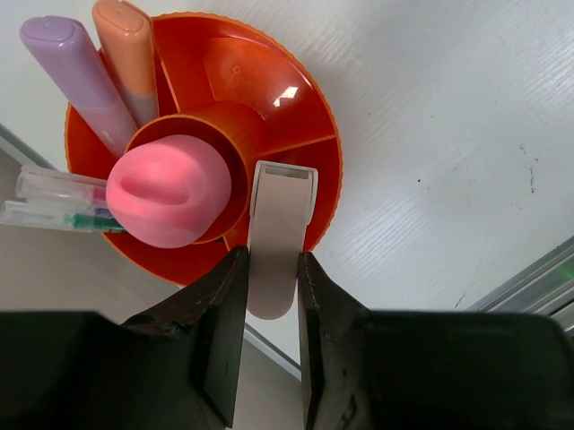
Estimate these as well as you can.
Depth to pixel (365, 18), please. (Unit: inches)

9.3 inches

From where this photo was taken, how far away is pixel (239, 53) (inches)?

8.8 inches

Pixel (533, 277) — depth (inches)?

11.6 inches

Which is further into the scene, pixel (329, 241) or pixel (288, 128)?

pixel (329, 241)

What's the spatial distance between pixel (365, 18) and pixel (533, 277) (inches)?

9.8 inches

